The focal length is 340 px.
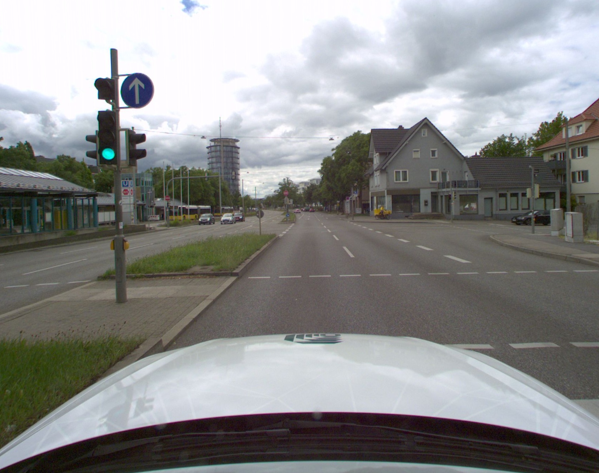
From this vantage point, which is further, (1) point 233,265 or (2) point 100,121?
(1) point 233,265

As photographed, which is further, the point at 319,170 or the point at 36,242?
the point at 319,170

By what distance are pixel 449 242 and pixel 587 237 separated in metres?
5.93

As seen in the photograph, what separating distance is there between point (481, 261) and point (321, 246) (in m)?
5.99

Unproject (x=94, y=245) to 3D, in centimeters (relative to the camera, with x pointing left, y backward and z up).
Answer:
(1161, -2008, -45)

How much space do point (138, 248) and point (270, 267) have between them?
9.81m

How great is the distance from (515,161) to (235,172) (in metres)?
33.0

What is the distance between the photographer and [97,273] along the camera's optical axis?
9.42m

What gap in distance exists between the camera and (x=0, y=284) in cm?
867

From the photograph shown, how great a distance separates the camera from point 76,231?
79.9 ft

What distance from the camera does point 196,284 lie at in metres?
7.14

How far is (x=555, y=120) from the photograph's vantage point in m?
49.2

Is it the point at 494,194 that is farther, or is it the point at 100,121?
the point at 494,194

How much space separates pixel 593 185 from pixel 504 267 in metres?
41.4

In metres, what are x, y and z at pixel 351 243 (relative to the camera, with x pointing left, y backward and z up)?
(-2.32, -15.08, -0.26)

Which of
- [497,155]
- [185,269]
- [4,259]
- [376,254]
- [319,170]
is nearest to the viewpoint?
[185,269]

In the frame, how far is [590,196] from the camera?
38.7 metres

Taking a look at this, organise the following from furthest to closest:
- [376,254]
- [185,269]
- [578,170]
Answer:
1. [578,170]
2. [376,254]
3. [185,269]

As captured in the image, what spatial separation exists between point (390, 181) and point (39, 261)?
116ft

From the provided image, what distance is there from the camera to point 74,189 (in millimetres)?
25463

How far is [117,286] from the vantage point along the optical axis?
290 inches

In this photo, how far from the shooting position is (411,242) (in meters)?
14.9

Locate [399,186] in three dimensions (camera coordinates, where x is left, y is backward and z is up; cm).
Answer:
(-1215, -4099, 610)
